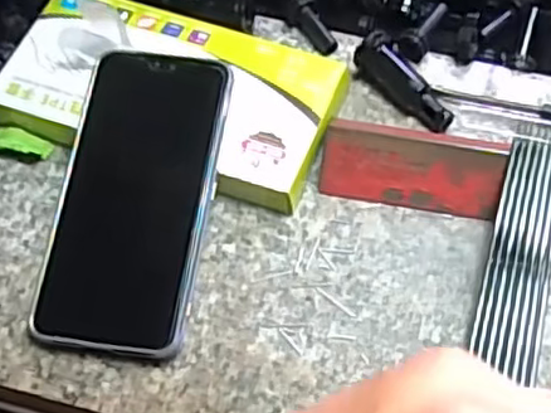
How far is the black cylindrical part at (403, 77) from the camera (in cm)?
42.8
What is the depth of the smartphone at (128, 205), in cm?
38.2
